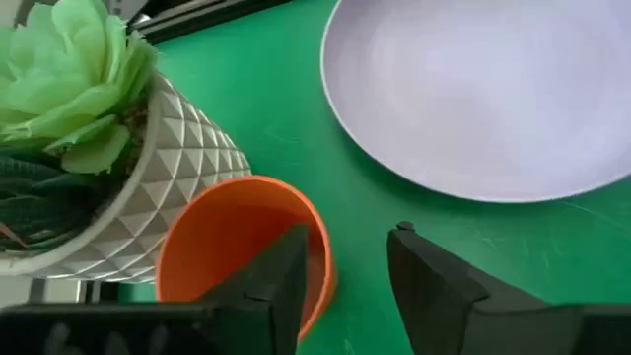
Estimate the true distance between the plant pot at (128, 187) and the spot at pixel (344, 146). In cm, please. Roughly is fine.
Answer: Approx. 17 centimetres.
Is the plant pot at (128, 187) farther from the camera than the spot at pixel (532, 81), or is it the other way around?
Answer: The spot at pixel (532, 81).
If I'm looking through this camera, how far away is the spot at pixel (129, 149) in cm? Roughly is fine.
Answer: Approx. 15 centimetres.
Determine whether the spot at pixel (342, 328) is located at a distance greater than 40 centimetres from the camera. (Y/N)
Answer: N.
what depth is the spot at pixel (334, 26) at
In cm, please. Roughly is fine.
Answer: Approx. 27 centimetres.
